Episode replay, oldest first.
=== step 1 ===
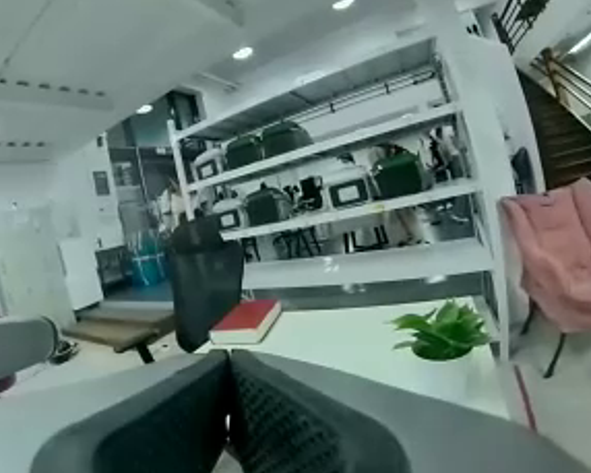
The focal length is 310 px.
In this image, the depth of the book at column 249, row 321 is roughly 1.03 metres.
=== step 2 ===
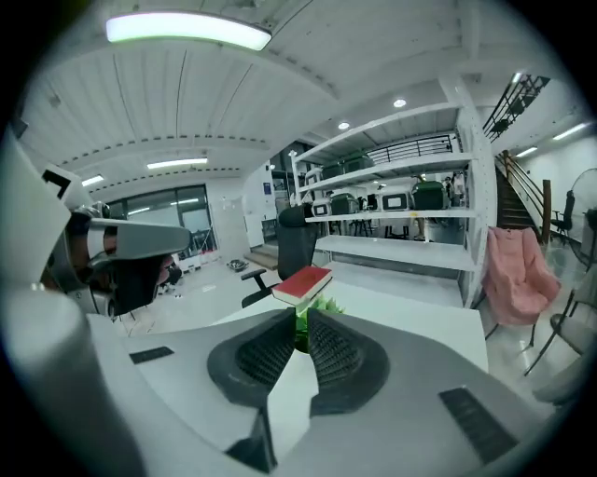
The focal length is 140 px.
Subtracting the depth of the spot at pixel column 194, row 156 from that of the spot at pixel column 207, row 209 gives 1.58 metres.
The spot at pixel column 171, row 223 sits 3.48 metres from the camera.
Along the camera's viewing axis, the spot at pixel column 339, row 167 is 1.51 metres out.
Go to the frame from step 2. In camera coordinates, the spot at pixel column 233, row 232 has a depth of 4.23 metres.
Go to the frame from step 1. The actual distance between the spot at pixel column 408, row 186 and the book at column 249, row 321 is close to 1.28 metres.
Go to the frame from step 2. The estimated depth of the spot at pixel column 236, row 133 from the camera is 2.30 metres.
